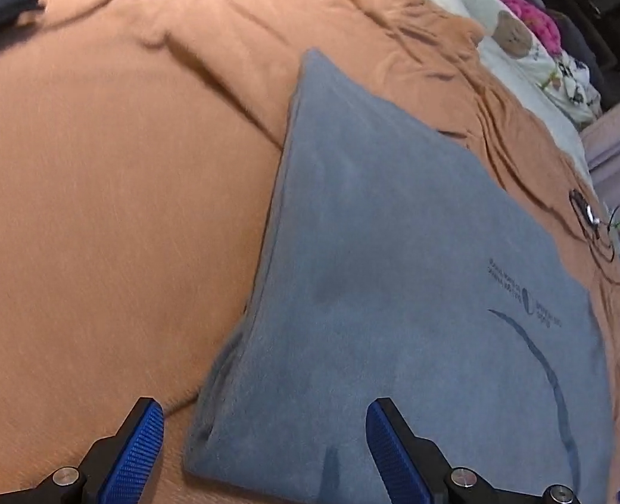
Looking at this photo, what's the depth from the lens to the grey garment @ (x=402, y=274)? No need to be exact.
0.23 meters

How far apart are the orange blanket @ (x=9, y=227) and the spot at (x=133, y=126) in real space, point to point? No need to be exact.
0.09 meters

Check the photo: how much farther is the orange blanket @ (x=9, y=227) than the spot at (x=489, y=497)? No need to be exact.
0.06 meters

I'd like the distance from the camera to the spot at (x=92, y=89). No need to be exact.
0.18 meters

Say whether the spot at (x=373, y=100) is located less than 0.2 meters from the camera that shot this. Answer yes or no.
no

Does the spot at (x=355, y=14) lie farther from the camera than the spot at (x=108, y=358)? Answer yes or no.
yes

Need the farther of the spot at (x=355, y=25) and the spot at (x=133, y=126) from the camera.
the spot at (x=355, y=25)

